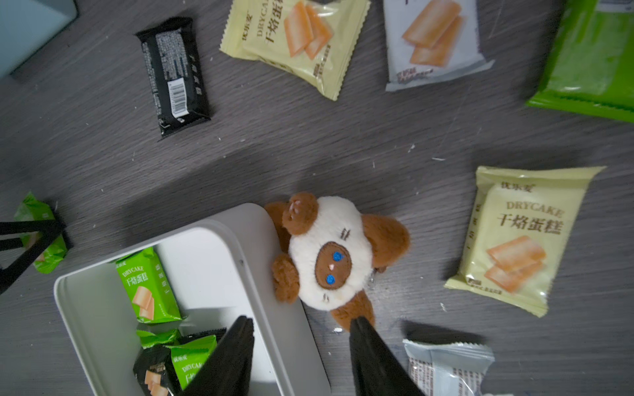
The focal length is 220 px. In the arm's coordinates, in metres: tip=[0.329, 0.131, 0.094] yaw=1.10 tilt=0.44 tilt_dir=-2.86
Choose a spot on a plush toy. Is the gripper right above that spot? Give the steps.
Plush toy: pixel (340, 244)
Spot straight below the gripper: (332, 274)
Error right in the image ≈ 0.005 m
Error up in the image ≈ 0.019 m
Image right, in the arm's axes = (cos(yaw), sin(yaw)) = (cos(1.10), sin(1.10)) = (0.454, 0.891)
Image up, in the arm's axes = (-sin(yaw), cos(yaw)) = (-0.891, 0.454)
Move = error right × image right + error up × image up = 0.005 × (0.454, 0.891) + 0.019 × (-0.891, 0.454) = (-0.015, 0.013) m
Target = tip + move = (0.329, 0.131) + (-0.015, 0.013) = (0.314, 0.144) m
Length of the move = √((-0.015)² + 0.013²) = 0.01985 m
Lined up (within 0.02 m)? 0.01985 < 0.02, so yes
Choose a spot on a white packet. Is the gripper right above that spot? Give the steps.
White packet: pixel (430, 28)
Spot straight below the gripper: (332, 274)
Error right in the image ≈ 0.048 m
Error up in the image ≈ 0.135 m
Image right, in the arm's axes = (cos(yaw), sin(yaw)) = (cos(1.10), sin(1.10)) = (0.454, 0.891)
Image up, in the arm's axes = (-sin(yaw), cos(yaw)) = (-0.891, 0.454)
Move = error right × image right + error up × image up = 0.048 × (0.454, 0.891) + 0.135 × (-0.891, 0.454) = (-0.098, 0.104) m
Target = tip + move = (0.329, 0.131) + (-0.098, 0.104) = (0.231, 0.235) m
Length of the move = √((-0.098)² + 0.104²) = 0.143 m
Lined up (within 0.02 m)? 0.143 ≥ 0.02, so no
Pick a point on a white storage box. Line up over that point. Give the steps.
White storage box: pixel (219, 254)
Spot straight below the gripper: (332, 274)
Error right in the image ≈ -0.111 m
Error up in the image ≈ -0.014 m (as if seen from straight overhead; perspective puts the point's pixel above the landing spot)
Image right, in the arm's axes = (cos(yaw), sin(yaw)) = (cos(1.10), sin(1.10)) = (0.454, 0.891)
Image up, in the arm's axes = (-sin(yaw), cos(yaw)) = (-0.891, 0.454)
Move = error right × image right + error up × image up = -0.111 × (0.454, 0.891) + (-0.014) × (-0.891, 0.454) = (-0.038, -0.105) m
Target = tip + move = (0.329, 0.131) + (-0.038, -0.105) = (0.291, 0.026) m
Length of the move = √((-0.038)² + (-0.105)²) = 0.112 m
Lined up to begin with (within 0.02 m)? 0.112 ≥ 0.02, so no
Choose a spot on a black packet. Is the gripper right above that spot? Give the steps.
Black packet: pixel (168, 42)
Spot straight below the gripper: (332, 274)
Error right in the image ≈ -0.135 m
Error up in the image ≈ 0.150 m
Image right, in the arm's axes = (cos(yaw), sin(yaw)) = (cos(1.10), sin(1.10)) = (0.454, 0.891)
Image up, in the arm's axes = (-sin(yaw), cos(yaw)) = (-0.891, 0.454)
Move = error right × image right + error up × image up = -0.135 × (0.454, 0.891) + 0.150 × (-0.891, 0.454) = (-0.195, -0.052) m
Target = tip + move = (0.329, 0.131) + (-0.195, -0.052) = (0.134, 0.079) m
Length of the move = √((-0.195)² + (-0.052)²) = 0.202 m
Lined up (within 0.02 m)? 0.202 ≥ 0.02, so no
